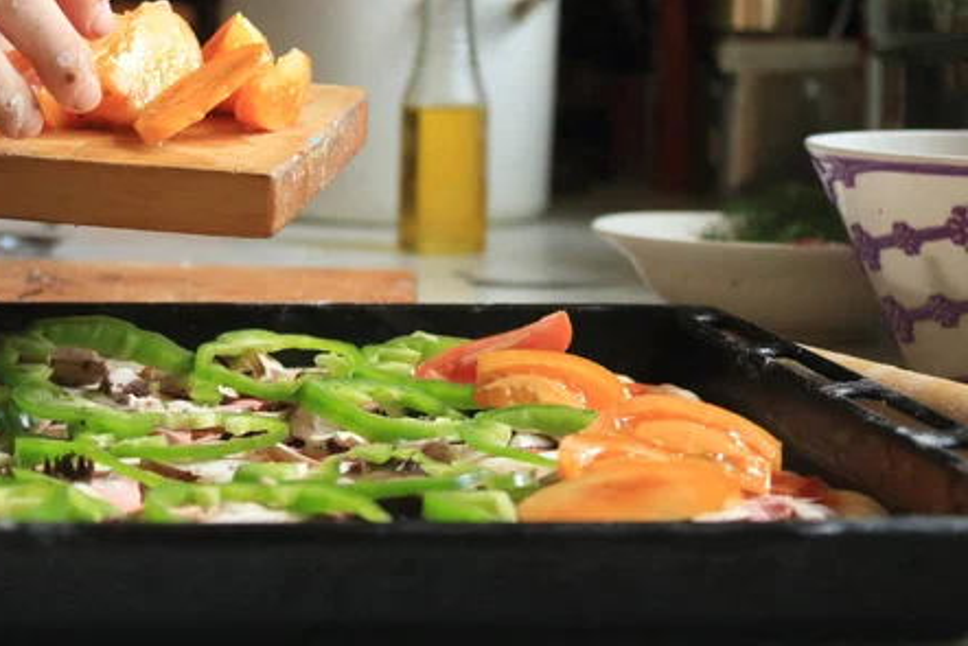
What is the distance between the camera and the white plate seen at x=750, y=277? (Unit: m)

1.296m

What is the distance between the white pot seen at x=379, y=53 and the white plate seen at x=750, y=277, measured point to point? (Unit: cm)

49.5cm

